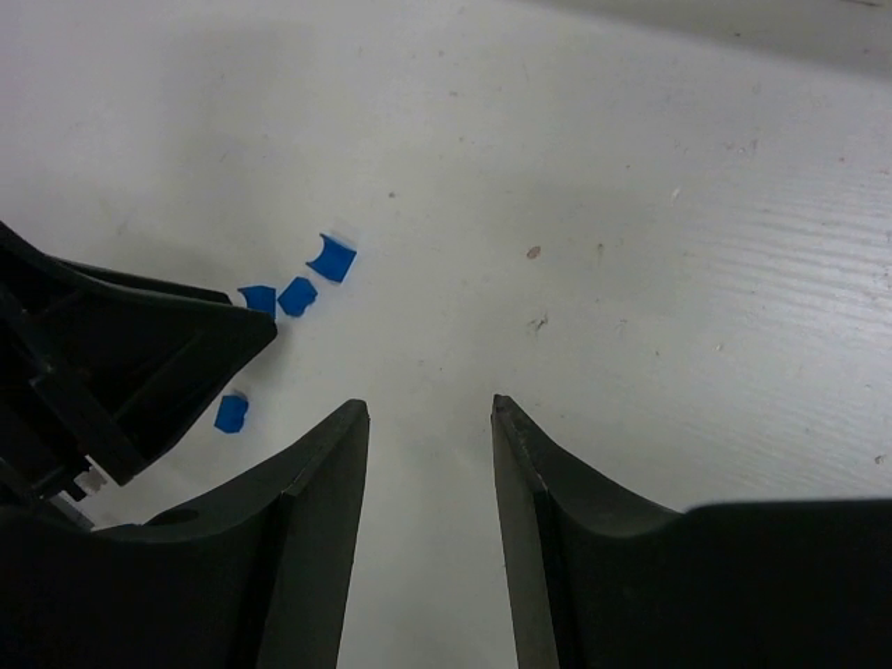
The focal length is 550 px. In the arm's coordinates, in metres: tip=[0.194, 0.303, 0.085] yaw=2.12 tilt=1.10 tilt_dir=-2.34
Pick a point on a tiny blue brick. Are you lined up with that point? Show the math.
Tiny blue brick: at (233, 404)
Spot straight below the gripper: (512, 414)
Offset right in the picture ≈ -0.137 m
Offset up in the picture ≈ 0.008 m
Picture right, in the arm's axes = (cos(yaw), sin(yaw)) = (cos(2.12), sin(2.12)) = (-0.522, 0.853)
Picture up, in the arm's axes = (-sin(yaw), cos(yaw)) = (-0.853, -0.522)
Move = offset right · picture right + offset up · picture up = -0.137 · (-0.522, 0.853) + 0.008 · (-0.853, -0.522) = (0.065, -0.121) m
New position = tip + move = (0.194, 0.303) + (0.065, -0.121) = (0.259, 0.182) m
Distance to move = √(0.065² + (-0.121)²) = 0.137 m
Lined up (within 0.02 m)? 0.137 ≥ 0.02, so no
